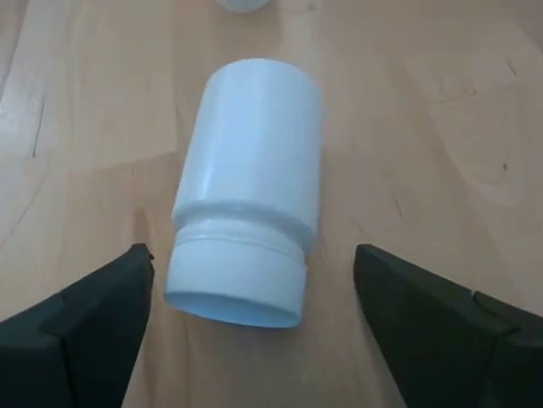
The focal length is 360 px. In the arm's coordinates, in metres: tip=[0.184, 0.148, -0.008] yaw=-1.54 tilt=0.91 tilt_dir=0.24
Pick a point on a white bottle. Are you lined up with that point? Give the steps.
White bottle: at (248, 193)
Spot straight below the gripper: (260, 264)
Error right in the image ≈ 0.002 m
Error up in the image ≈ 0.007 m
Image right, in the arm's axes = (cos(yaw), sin(yaw)) = (cos(-1.54), sin(-1.54)) = (0.031, -1.000)
Image up, in the arm's axes = (-sin(yaw), cos(yaw)) = (1.000, 0.031)
Move = error right × image right + error up × image up = 0.002 × (0.031, -1.000) + 0.007 × (1.000, 0.031) = (0.007, -0.002) m
New position = tip + move = (0.184, 0.148) + (0.007, -0.002) = (0.191, 0.146) m
Length of the move = √(0.007² + (-0.002)²) = 0.007 m
Lined up (within 0.02 m)? 0.007 < 0.02, so yes
